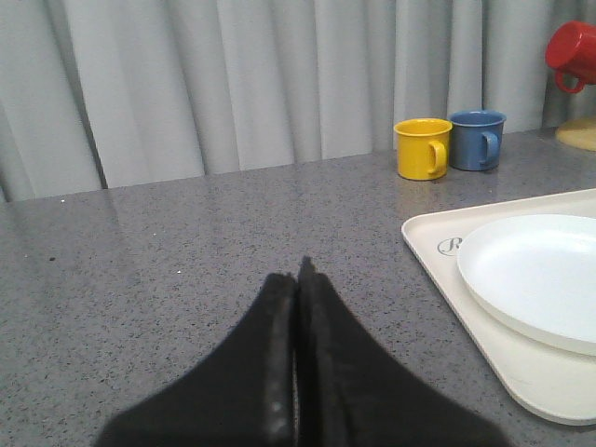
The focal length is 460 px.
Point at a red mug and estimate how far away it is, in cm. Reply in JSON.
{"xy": [572, 46], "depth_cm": 62.6}
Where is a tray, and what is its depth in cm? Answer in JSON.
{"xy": [551, 381], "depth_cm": 30.3}
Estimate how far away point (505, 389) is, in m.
0.30
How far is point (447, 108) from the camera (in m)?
0.76
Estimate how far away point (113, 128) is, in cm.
68.1
